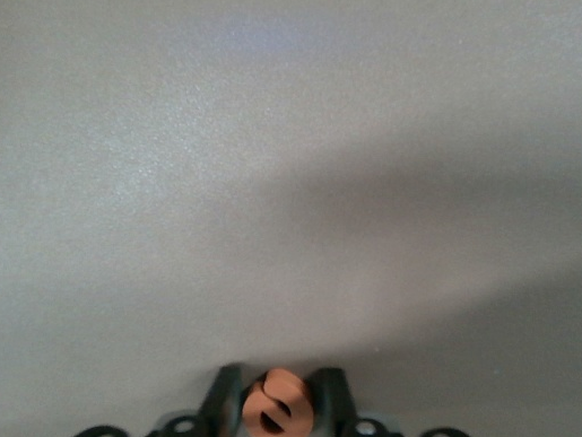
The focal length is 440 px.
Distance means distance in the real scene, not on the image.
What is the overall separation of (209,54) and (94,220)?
0.231 ft

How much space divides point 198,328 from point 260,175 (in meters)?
0.06

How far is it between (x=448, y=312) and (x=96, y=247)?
0.413 ft

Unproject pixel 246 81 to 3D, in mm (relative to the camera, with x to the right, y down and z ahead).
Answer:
(-14, -45, 146)

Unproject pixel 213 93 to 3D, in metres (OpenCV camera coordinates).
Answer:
(-0.026, -0.041, 0.148)

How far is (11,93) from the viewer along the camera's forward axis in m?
0.16

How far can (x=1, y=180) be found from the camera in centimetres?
16.1

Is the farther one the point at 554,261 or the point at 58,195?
the point at 58,195

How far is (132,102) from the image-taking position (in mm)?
152

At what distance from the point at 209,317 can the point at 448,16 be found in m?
0.13

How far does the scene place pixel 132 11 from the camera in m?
0.15

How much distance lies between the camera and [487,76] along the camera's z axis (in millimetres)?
136

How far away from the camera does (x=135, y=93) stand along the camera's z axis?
0.15 m

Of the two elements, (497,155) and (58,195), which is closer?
(497,155)

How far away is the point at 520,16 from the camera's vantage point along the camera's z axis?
0.436 ft

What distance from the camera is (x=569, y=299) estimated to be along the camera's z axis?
140mm

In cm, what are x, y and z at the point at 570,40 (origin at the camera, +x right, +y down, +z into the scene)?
(8.6, -5.5, 13.2)

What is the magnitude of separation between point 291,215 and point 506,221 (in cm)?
7.1

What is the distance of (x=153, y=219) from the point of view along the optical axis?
15.5 cm

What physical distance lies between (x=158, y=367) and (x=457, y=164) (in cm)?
12.8
